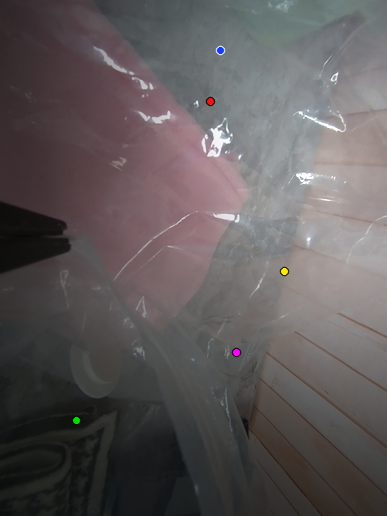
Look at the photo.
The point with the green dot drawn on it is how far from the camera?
The point with the green dot drawn on it sits about 10.8 inches away.
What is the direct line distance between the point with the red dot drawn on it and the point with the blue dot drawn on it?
About 1.8 inches apart.
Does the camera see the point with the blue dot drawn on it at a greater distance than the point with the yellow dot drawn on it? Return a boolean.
false
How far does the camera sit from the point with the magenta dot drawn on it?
14.9 inches from the camera.
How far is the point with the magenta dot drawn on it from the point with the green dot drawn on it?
About 8.5 inches.
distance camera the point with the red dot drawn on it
About 8.5 inches.
